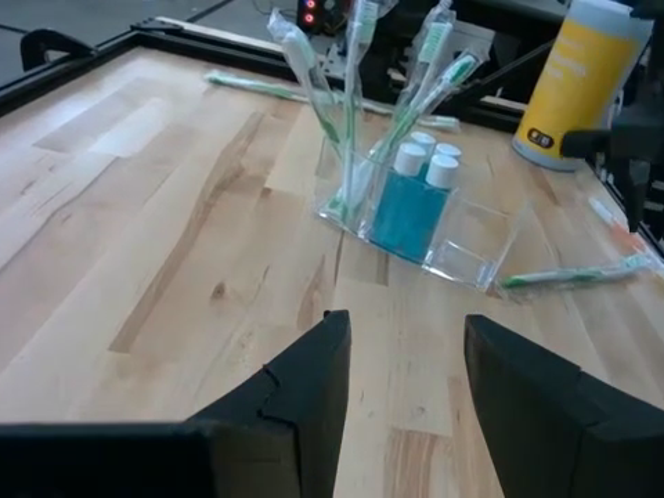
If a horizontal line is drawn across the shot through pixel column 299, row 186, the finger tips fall below it.
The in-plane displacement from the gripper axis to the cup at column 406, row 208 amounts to 1.8 cm to the right and 3.0 cm down.
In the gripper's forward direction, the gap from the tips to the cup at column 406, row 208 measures 24.1 cm.
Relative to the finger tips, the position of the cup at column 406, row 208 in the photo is higher.
